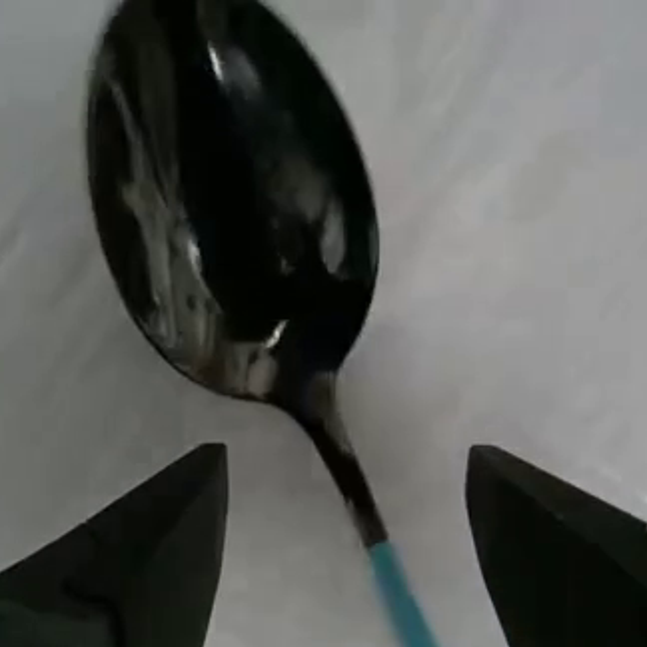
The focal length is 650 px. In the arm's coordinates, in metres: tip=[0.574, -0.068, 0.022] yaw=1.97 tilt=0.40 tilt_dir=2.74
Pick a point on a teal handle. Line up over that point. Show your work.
Teal handle: pixel (410, 620)
Going straight down, the gripper lands at: (320, 456)
Error right in the image ≈ 0.021 m
Error up in the image ≈ -0.036 m
Image right, in the arm's axes = (cos(yaw), sin(yaw)) = (cos(1.97), sin(1.97)) = (-0.389, 0.921)
Image up, in the arm's axes = (-sin(yaw), cos(yaw)) = (-0.921, -0.389)
Move = error right * image right + error up * image up = 0.021 * (-0.389, 0.921) + (-0.036) * (-0.921, -0.389) = (0.025, 0.033) m
Goal = tip + move = (0.574, -0.068) + (0.025, 0.033) = (0.599, -0.035) m
Distance to move = sqrt(0.025^2 + 0.033^2) = 0.041 m
Lined up to begin with (within 0.02 m)? 0.041 >= 0.02, so no
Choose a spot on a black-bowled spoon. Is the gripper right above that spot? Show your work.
Black-bowled spoon: pixel (230, 210)
Going straight down, the gripper lands at: (320, 456)
Error right in the image ≈ -0.019 m
Error up in the image ≈ 0.044 m
Image right, in the arm's axes = (cos(yaw), sin(yaw)) = (cos(1.97), sin(1.97)) = (-0.389, 0.921)
Image up, in the arm's axes = (-sin(yaw), cos(yaw)) = (-0.921, -0.389)
Move = error right * image right + error up * image up = -0.019 * (-0.389, 0.921) + 0.044 * (-0.921, -0.389) = (-0.033, -0.035) m
Goal = tip + move = (0.574, -0.068) + (-0.033, -0.035) = (0.541, -0.103) m
Distance to move = sqrt((-0.033)^2 + (-0.035)^2) = 0.048 m
Lined up (within 0.02 m)? 0.048 >= 0.02, so no
